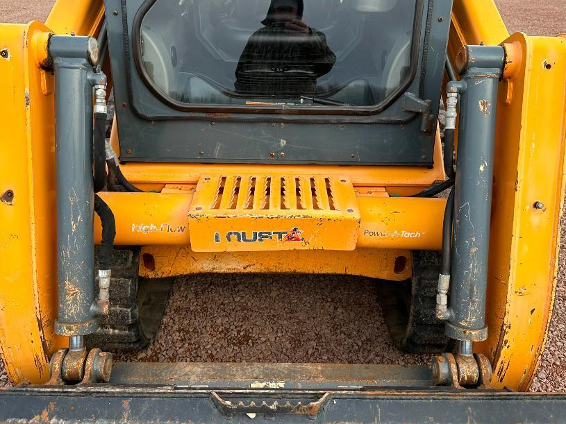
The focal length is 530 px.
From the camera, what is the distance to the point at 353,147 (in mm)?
2561

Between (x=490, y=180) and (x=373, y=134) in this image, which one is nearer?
(x=490, y=180)

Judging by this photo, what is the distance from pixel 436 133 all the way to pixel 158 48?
54.1 inches

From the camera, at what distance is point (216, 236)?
82.5 inches

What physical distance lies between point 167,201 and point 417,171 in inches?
47.2

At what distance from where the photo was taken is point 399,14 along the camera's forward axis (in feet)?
7.91

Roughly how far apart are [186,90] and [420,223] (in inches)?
48.8

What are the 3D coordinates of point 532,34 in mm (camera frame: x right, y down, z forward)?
(4626, -3300, 9850)

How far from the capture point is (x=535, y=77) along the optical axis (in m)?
1.91

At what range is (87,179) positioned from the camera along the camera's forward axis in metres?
1.96

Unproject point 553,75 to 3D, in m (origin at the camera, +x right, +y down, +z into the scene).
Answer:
(0.97, -0.49, 1.92)

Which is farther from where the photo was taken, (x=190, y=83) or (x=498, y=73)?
(x=190, y=83)

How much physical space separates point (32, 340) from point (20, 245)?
351 mm

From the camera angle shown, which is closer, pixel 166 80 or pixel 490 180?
pixel 490 180

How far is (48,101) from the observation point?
2.04 meters

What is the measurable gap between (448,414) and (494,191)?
0.93 m

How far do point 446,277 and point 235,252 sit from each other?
97 centimetres

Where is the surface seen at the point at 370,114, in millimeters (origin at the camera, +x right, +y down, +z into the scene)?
(411, -457, 2497)

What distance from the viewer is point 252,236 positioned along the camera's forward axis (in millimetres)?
2099

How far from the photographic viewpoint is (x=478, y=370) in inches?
74.3

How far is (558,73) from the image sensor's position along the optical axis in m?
1.91
